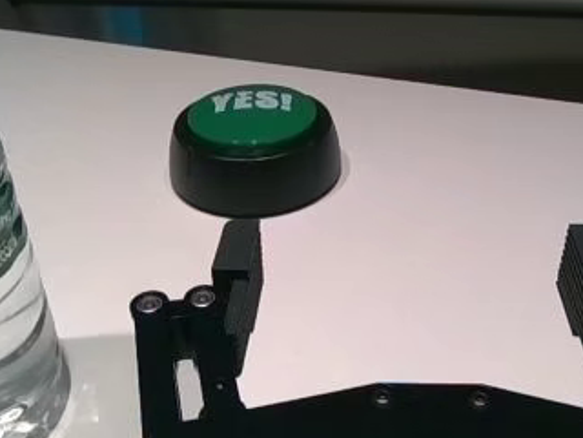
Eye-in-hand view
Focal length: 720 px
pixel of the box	box not found
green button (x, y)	(x=255, y=152)
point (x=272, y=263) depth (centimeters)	31.5
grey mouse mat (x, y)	no grey mouse mat visible
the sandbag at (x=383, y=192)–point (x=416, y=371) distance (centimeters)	no sandbag in view
